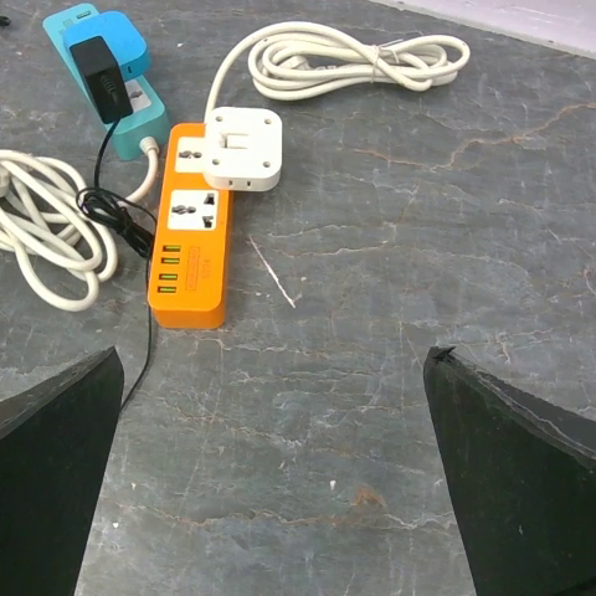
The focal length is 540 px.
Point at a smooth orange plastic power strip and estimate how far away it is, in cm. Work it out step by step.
Pixel: (186, 273)
Endpoints: (158, 224), (227, 228)
Apparent span = √((227 − 158)² + (228 − 224)²) = 69 px
Actual span ≈ 4.9 cm
Depth = focal length × actual span / apparent span = 540 × 4.9 / 69 = 38.3 cm
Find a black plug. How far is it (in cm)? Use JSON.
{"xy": [92, 55], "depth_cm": 37.9}
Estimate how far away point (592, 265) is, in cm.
39.4
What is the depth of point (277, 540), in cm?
31.7
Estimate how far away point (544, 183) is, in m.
0.426
